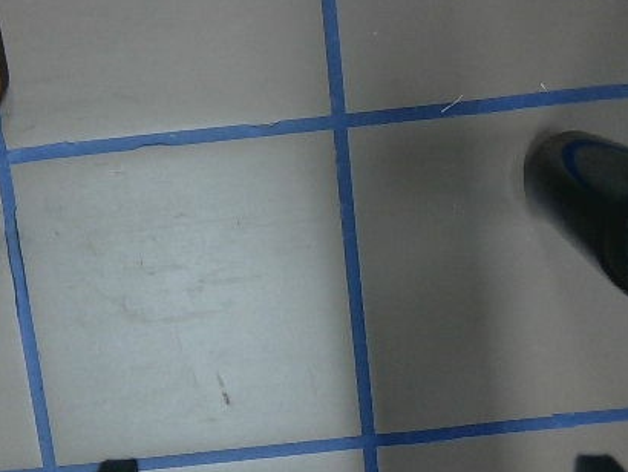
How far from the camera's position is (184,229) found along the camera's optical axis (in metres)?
0.508

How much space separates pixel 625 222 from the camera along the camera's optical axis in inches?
13.78

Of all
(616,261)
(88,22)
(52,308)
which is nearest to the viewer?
(616,261)

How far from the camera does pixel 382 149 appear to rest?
1.646ft

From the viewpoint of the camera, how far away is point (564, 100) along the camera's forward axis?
499mm

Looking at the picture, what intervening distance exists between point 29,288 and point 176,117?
165mm

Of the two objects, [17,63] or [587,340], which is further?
[587,340]

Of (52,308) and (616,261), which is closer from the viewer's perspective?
(616,261)

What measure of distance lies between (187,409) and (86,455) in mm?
85

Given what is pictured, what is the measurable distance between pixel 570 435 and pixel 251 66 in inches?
14.21

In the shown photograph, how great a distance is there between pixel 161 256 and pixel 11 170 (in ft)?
0.400

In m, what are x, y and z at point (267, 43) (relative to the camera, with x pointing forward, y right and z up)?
(0.487, -0.032, 0.134)

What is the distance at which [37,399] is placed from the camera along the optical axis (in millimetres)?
527

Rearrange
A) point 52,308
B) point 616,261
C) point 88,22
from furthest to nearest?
1. point 52,308
2. point 88,22
3. point 616,261

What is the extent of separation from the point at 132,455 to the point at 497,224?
0.321 meters

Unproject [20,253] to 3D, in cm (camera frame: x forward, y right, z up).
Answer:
(50.8, -21.2, -1.3)

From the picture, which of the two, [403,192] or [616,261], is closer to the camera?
[616,261]

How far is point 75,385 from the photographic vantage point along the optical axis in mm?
526

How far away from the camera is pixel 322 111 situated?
0.496m

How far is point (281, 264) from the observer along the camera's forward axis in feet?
1.687

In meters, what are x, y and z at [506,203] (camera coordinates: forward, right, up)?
(0.510, 0.138, 0.024)

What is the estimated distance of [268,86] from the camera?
1.615 feet

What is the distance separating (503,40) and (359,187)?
142 millimetres
